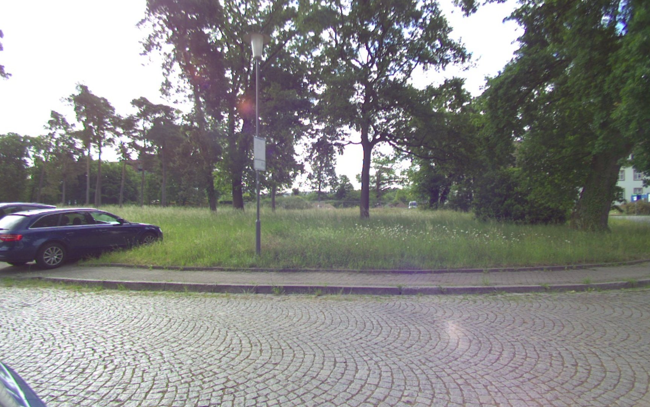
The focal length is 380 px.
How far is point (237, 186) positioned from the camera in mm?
39478

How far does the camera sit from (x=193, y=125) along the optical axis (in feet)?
93.2

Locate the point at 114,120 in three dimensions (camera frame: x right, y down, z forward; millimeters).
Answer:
(-36399, -13971, 64061)

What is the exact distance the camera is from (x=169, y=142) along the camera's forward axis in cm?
6179

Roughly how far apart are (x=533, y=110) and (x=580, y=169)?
4236mm

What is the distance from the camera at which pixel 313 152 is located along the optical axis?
82.1ft

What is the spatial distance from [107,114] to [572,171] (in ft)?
208

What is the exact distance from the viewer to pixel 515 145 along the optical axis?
15.1m

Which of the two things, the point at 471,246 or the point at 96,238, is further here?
the point at 96,238

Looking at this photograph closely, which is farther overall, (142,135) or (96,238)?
(142,135)

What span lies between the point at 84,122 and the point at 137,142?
859 cm

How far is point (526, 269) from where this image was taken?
846 cm

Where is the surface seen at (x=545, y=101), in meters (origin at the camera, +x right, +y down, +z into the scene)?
(9.84, -4.44, 17.06)

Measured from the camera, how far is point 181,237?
1217 centimetres

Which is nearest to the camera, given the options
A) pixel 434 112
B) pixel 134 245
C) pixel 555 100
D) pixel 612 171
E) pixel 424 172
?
pixel 134 245

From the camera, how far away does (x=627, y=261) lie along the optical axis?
30.8 feet

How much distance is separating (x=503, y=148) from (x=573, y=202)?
7.11m

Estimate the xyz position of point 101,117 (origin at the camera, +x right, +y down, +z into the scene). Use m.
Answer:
(-34.87, -13.01, 57.91)

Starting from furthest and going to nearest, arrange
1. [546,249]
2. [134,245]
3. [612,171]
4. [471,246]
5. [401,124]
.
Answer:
1. [401,124]
2. [612,171]
3. [134,245]
4. [546,249]
5. [471,246]

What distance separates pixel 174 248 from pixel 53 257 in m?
2.80

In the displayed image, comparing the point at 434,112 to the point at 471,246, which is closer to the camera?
the point at 471,246

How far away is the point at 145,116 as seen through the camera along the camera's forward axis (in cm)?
6361

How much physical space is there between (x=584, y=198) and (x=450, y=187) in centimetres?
2940
